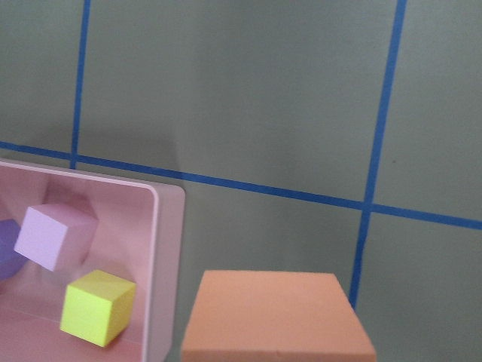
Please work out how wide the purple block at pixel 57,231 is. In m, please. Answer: 0.087 m
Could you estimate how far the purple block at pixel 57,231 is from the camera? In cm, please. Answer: 40.8 cm
